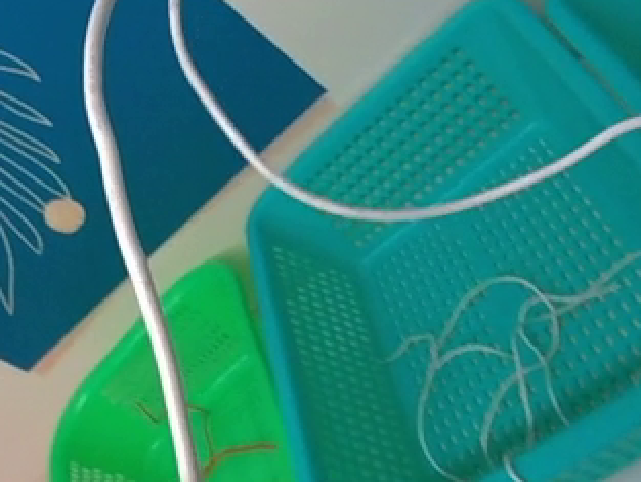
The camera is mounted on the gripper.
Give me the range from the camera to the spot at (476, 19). 24 inches
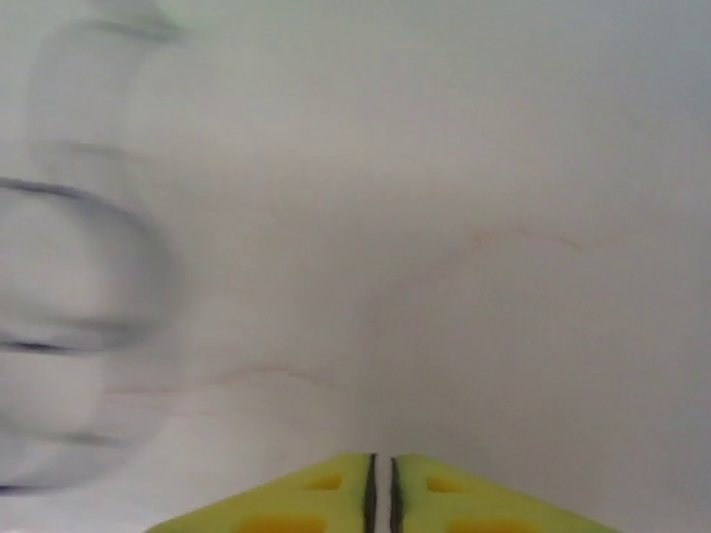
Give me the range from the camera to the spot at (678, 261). 5 inches
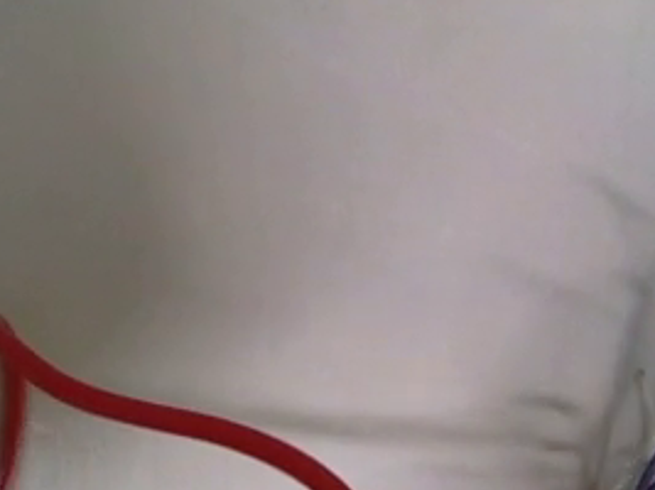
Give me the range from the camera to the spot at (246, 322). 4 inches
